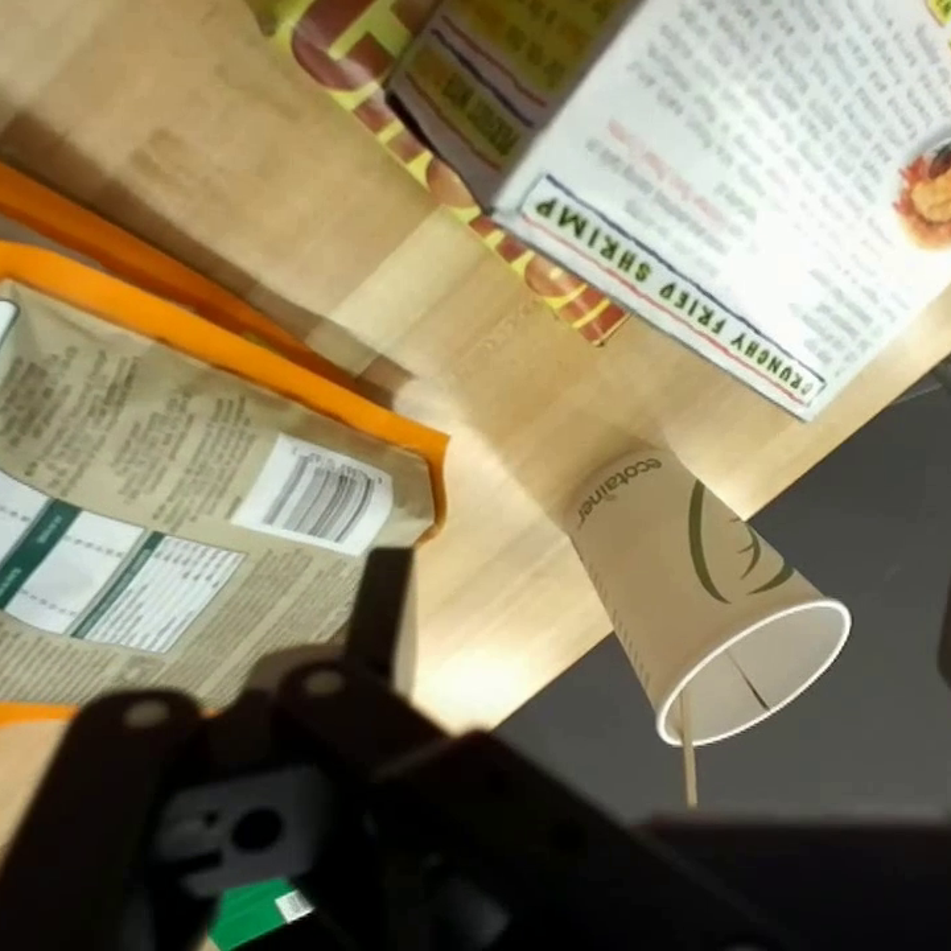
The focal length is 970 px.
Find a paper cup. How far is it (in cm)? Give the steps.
Location: (682, 560)
Endpoints: (568, 510), (787, 702)
Size in pixels = √((787 - 568)² + (702 - 510)²) = 291 px
Physical size ≈ 12.8 cm
Distance from the camera = focal length × physical size / size in pixels = 970 × 12.8 / 291 = 42.7 cm
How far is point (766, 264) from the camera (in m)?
0.221
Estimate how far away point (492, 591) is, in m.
0.461
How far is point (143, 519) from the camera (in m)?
0.269
